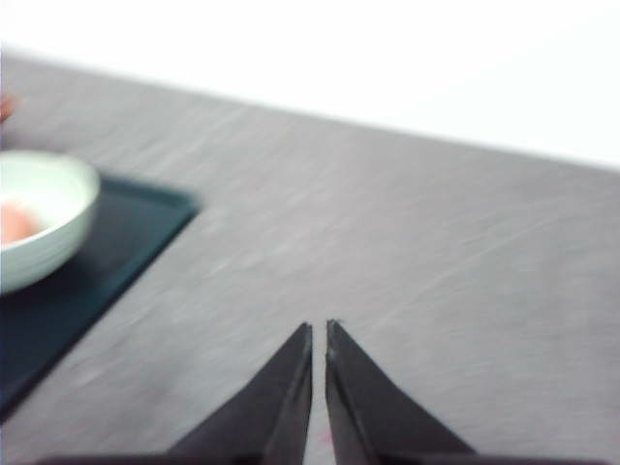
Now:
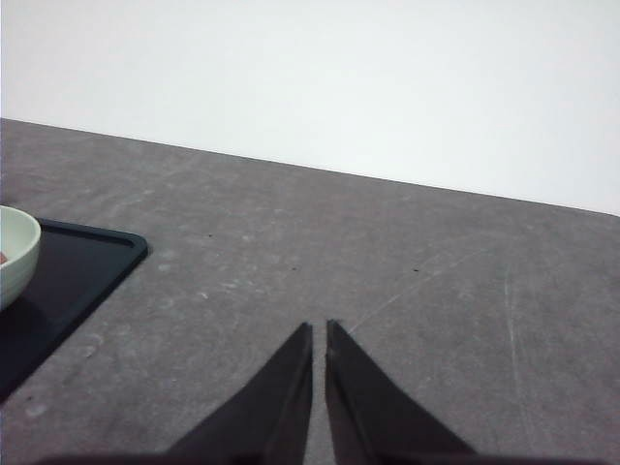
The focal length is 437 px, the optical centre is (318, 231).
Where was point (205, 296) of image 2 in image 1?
[253, 261]
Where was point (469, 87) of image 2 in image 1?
[549, 33]
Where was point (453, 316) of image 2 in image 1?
[511, 297]
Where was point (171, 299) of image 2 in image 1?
[219, 263]
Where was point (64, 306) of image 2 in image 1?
[116, 266]
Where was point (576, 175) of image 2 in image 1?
out of view
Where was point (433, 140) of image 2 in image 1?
[502, 93]
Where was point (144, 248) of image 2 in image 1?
[192, 208]
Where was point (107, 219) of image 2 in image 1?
[157, 173]
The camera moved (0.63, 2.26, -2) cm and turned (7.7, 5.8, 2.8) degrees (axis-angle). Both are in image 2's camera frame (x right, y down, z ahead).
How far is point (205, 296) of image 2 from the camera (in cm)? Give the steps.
In image 1: (253, 261)
Lens distortion: small
Corrected for the turn = (253, 261) rotated by (-7.7, -5.8, -2.8) degrees = (208, 327)
Disparity in y = 327 - 296 = 31 px
Pixels from centre = 327 - 231 = 96 px
Depth = (focal length * move down - pixels from centre * move ahead) / disparity = (437 * 2.26 - 96 * (-2)) / 31 = (987.62 - (-192)) / 31 = 1179.62 / 31 = 38.1 cm
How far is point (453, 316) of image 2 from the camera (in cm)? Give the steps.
In image 1: (511, 297)
Lens distortion: small
Corrected for the turn = (511, 297) rotated by (-7.7, -5.8, -2.8) degrees = (469, 346)
Disparity in y = 346 - 316 = 30 px
Pixels from centre = 346 - 231 = 115 px
Depth = (focal length * move down - pixels from centre * move ahead) / disparity = (437 * 2.26 - 115 * (-2)) / 30 = (987.62 - (-230)) / 30 = 1217.62 / 30 = 40.6 cm
